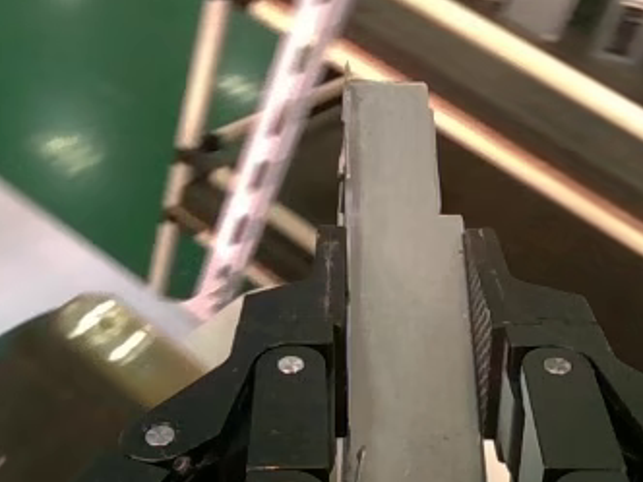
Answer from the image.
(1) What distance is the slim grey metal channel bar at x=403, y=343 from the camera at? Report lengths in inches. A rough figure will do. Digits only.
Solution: 6
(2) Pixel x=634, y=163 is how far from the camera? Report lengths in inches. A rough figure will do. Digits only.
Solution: 35
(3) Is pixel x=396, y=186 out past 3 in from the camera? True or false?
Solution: true
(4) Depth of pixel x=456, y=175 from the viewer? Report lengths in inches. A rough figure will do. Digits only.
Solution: 59
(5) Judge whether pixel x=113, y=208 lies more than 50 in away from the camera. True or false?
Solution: true
